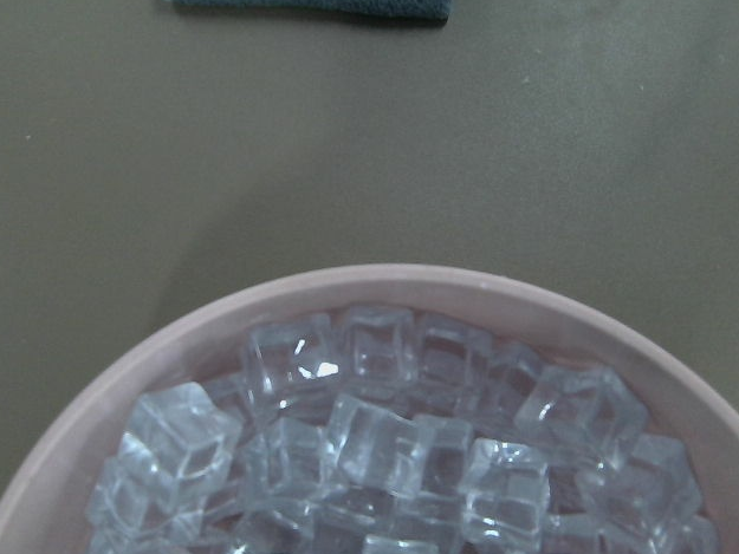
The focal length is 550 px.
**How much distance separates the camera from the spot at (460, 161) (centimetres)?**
Maybe 22.7 cm.

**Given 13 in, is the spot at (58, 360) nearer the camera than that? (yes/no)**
Yes

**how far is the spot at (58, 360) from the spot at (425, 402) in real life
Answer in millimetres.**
Roughly 162 mm.

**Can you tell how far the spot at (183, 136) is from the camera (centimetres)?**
Estimated at 23.4 cm.

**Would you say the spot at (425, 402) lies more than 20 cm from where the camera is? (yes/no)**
No

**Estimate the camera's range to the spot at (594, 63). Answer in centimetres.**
22.8 cm from the camera.

